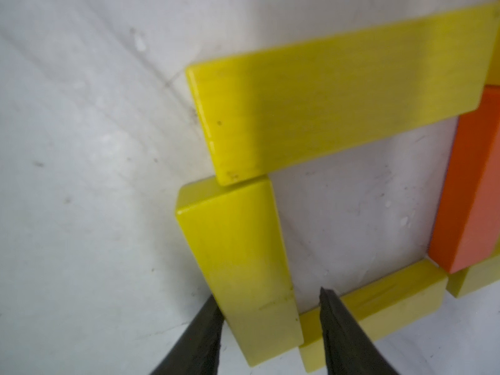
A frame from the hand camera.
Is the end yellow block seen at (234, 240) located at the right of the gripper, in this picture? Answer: no
